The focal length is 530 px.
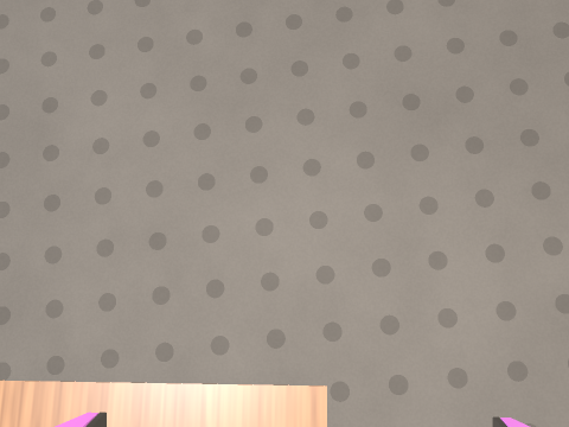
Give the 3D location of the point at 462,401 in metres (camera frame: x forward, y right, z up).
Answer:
(0.163, 0.056, -0.058)

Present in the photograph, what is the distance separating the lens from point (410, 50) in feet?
0.613

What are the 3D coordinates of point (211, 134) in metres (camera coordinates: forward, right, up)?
(0.190, -0.026, 0.028)

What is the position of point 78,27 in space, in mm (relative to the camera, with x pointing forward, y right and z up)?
(205, -78, 70)

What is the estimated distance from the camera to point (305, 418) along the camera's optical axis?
0.167 meters

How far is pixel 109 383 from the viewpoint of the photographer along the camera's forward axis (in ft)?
0.579

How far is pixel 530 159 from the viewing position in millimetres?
174

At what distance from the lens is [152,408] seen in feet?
0.569

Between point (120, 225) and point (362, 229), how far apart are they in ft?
0.275

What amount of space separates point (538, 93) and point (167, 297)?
145mm

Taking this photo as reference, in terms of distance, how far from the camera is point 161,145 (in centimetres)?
19.1

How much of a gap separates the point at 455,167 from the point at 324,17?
2.88 inches

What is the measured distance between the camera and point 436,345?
0.167 metres

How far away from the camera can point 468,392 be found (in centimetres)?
16.3

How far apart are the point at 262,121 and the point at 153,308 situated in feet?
0.245

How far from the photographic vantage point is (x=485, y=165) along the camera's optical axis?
176mm

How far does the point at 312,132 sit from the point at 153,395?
4.04 inches
